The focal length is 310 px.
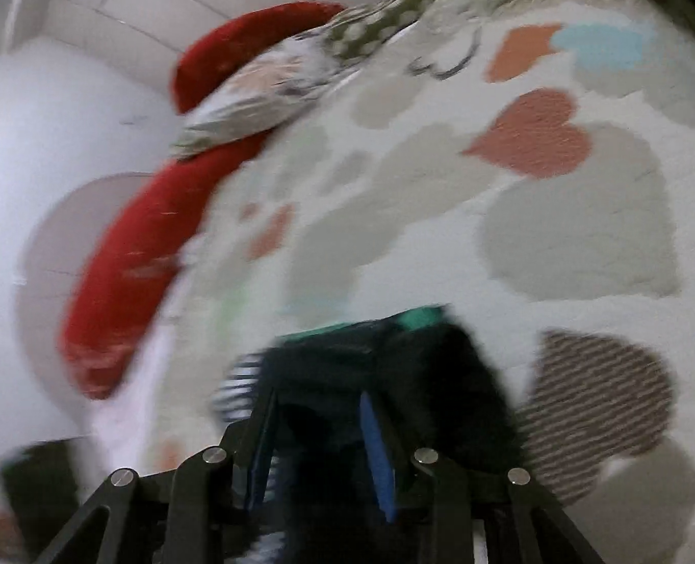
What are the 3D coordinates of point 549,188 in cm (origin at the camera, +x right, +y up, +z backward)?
(11.3, 5.4, -14.3)

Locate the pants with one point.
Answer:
(324, 360)

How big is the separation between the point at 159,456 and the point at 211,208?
0.527m

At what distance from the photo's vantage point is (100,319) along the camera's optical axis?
62.5 cm

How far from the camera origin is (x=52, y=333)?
3.126 feet

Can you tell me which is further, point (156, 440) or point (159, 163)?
point (159, 163)

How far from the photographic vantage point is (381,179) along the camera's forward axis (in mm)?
257

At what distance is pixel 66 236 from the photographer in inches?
43.81

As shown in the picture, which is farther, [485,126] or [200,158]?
[200,158]

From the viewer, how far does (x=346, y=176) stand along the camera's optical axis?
11.96 inches

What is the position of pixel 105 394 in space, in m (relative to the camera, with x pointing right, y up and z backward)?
(-0.760, -0.339, -0.724)

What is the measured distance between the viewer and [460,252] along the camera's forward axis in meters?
0.169

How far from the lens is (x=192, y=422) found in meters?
0.295

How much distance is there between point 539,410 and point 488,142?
0.565ft

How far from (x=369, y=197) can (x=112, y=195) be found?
1.792 m

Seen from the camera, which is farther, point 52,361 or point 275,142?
point 52,361

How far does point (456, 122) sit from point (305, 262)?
179 mm

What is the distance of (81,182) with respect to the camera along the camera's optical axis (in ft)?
4.041
